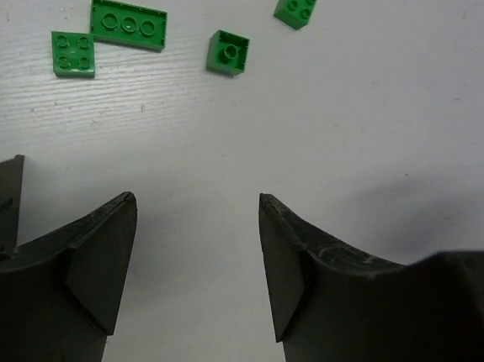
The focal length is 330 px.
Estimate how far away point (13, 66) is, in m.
0.264
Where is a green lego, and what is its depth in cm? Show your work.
Location: (122, 23)
Endpoints: (91, 18), (165, 30)
Apparent span = √((165 − 91)² + (30 − 18)²) = 75 px
Physical span ≈ 6.3 cm
Distance = focal length × physical span / apparent span = 330 × 6.3 / 75 = 27.7 cm
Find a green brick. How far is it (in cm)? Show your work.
Location: (73, 53)
Endpoints: (73, 33), (73, 76)
Apparent span = 76 − 33 = 43 px
Physical span ≈ 3.3 cm
Distance = focal length × physical span / apparent span = 330 × 3.3 / 43 = 25.3 cm
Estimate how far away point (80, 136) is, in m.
0.285
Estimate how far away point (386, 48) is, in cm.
39.2
